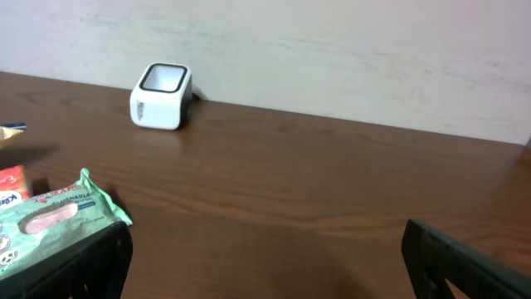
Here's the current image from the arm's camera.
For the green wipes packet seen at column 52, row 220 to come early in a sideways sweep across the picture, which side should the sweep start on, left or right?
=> Left.
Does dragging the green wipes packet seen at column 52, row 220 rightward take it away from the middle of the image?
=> No.
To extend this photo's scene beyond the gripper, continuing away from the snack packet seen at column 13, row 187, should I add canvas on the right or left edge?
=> Right.
